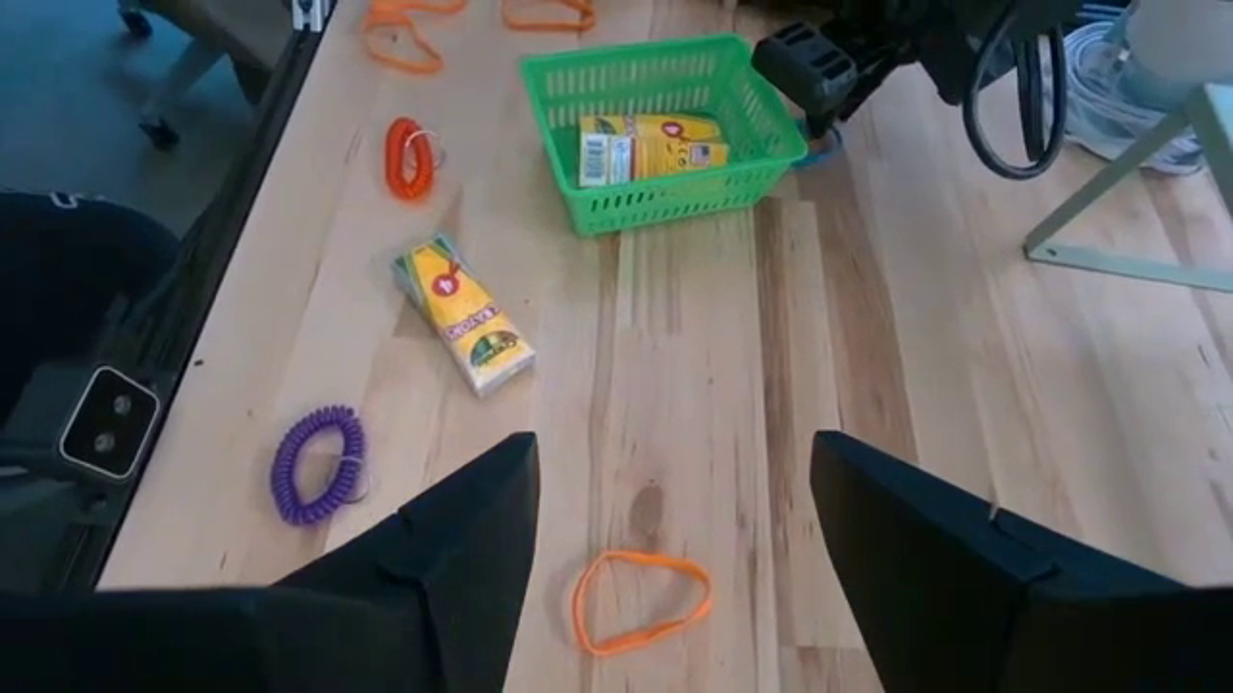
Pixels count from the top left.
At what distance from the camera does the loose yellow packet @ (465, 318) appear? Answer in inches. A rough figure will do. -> 13 in
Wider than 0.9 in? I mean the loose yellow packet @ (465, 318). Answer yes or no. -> yes
